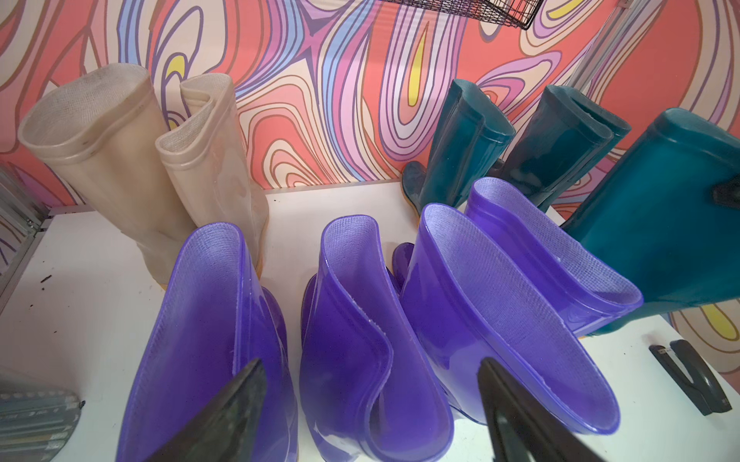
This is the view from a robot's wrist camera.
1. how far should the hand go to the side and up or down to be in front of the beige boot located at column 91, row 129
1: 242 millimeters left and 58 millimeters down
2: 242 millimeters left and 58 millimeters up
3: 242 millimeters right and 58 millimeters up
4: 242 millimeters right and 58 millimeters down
2
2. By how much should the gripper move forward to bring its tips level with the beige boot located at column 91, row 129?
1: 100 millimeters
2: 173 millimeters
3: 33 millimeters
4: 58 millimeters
2
